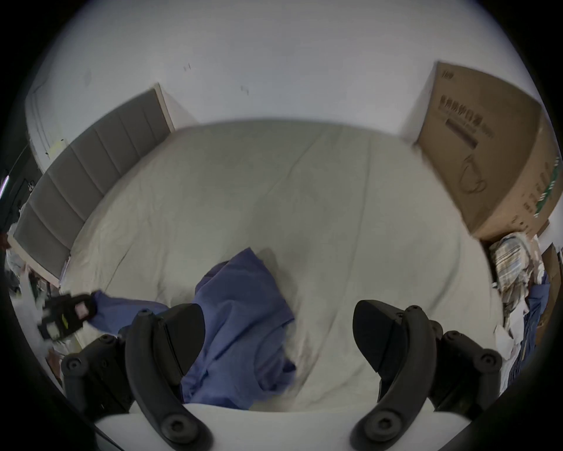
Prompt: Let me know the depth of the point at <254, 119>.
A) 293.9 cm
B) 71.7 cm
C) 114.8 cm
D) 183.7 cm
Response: B) 71.7 cm

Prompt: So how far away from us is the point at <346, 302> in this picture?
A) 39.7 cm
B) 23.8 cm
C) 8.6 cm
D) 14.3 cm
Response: B) 23.8 cm

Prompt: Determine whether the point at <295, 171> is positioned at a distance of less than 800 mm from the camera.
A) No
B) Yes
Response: B) Yes

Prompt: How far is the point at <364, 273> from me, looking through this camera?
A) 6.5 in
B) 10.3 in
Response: B) 10.3 in

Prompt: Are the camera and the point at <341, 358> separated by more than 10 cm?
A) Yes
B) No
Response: A) Yes

